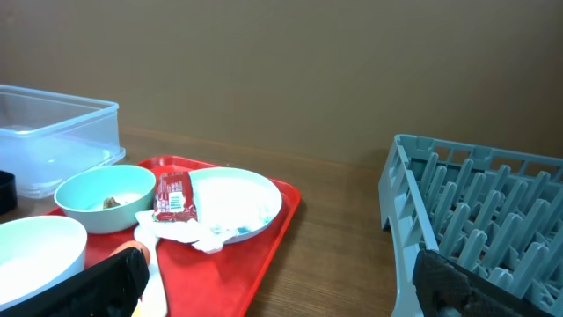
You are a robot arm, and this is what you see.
Q1. If this photo were cropped to just its right half, would most of the red wrapper survive the crop?
A) yes
B) no
A1. B

Q2. If I poke the red wrapper on its left side, will it slide toward the centre of the photo?
A) no
B) yes
A2. B

